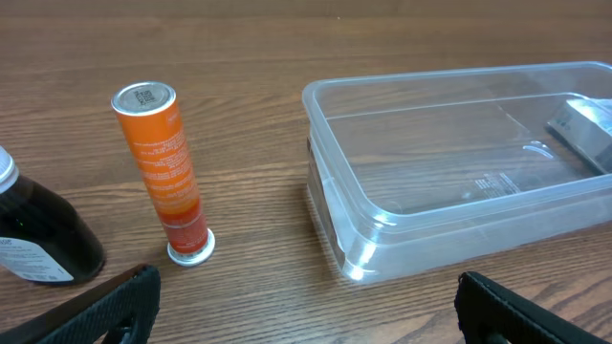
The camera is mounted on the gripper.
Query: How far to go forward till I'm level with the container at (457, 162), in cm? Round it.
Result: 23
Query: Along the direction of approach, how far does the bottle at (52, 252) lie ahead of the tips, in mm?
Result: 70
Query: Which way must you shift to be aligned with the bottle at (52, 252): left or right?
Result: left
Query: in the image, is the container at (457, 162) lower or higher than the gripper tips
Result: higher
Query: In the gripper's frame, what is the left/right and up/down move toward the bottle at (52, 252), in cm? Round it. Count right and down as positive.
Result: -15, +5
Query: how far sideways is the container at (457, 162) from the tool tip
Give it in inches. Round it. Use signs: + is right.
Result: +6
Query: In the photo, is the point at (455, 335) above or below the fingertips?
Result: below
